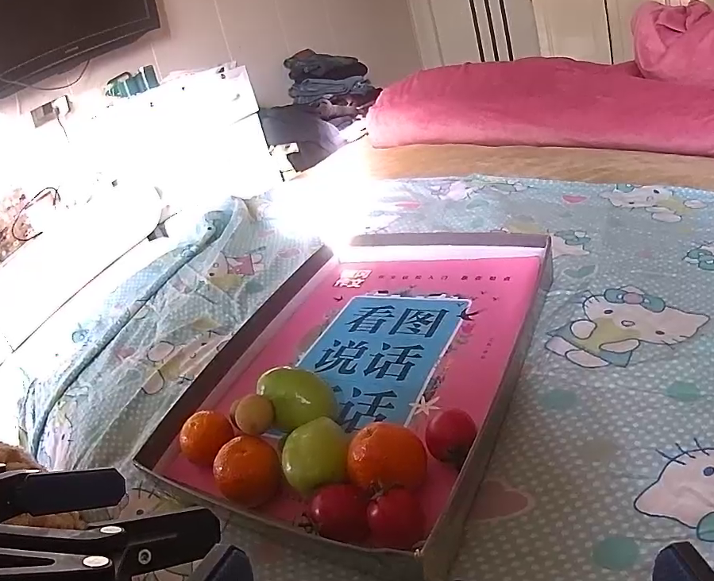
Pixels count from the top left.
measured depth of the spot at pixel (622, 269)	38.7 centimeters
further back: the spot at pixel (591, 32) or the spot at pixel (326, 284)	the spot at pixel (591, 32)
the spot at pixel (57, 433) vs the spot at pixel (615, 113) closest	the spot at pixel (57, 433)
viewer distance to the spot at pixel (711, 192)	47.9 centimeters
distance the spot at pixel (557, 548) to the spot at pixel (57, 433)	48.2 centimeters
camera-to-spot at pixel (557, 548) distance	19.8 centimeters
